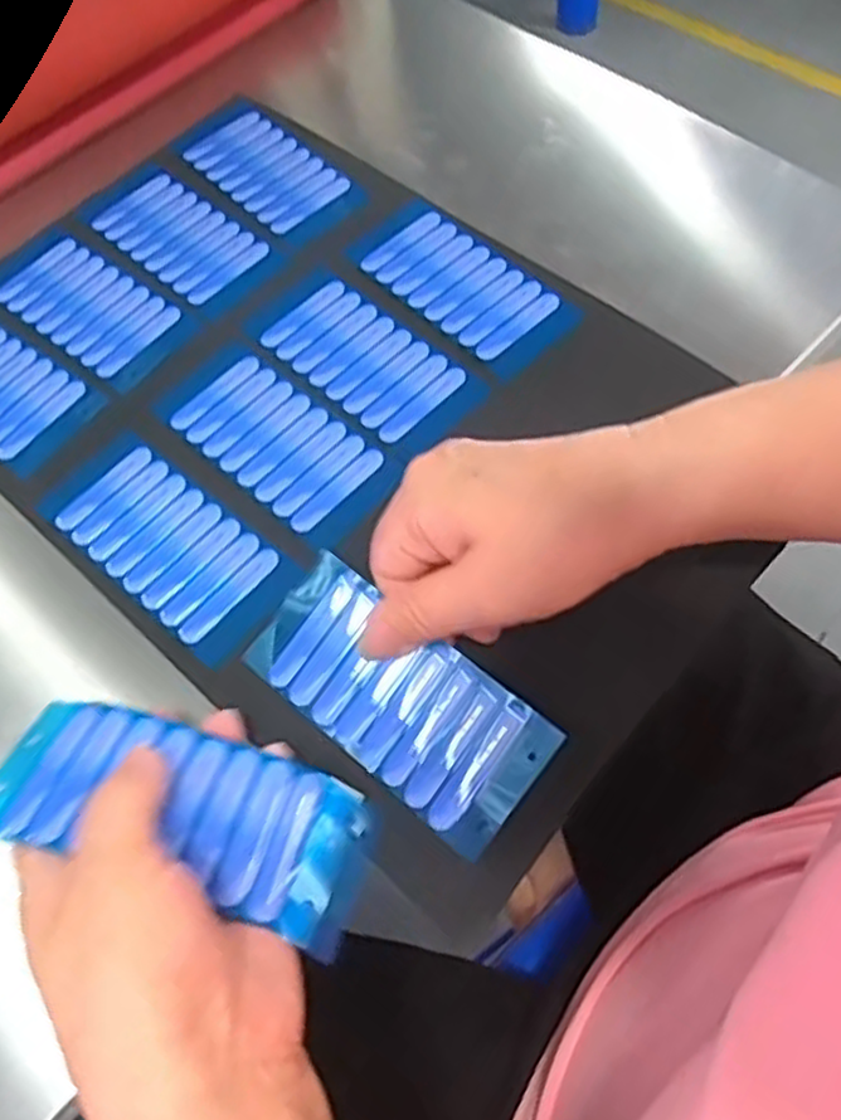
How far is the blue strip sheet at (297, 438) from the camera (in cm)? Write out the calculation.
Opposite edges: (202, 383), (364, 515)
Actual span ≈ 9.4 cm
Apparent span = √((364 − 202)² + (515 − 383)²) = 209 px
Focal length ≈ 850 px
Depth = focal length × actual span / apparent span = 850 × 9.4 / 209 = 38.2 cm
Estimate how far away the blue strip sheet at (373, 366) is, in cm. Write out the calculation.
Opposite edges: (288, 309), (453, 427)
Actual span ≈ 9.7 cm
Apparent span = √((453 − 288)² + (427 − 309)²) = 203 px
Depth = focal length × actual span / apparent span = 850 × 9.7 / 203 = 40.6 cm
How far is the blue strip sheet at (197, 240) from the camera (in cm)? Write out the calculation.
Opposite edges: (119, 186), (250, 287)
Actual span ≈ 8.7 cm
Apparent span = √((250 − 119)² + (287 − 186)²) = 165 px
Depth = focal length × actual span / apparent span = 850 × 8.7 / 165 = 44.8 cm
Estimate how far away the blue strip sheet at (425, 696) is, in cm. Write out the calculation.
Opposite edges: (277, 611), (521, 800)
Actual span ≈ 11.5 cm
Apparent span = √((521 − 277)² + (800 − 611)²) = 309 px
Depth = focal length × actual span / apparent span = 850 × 11.5 / 309 = 31.6 cm
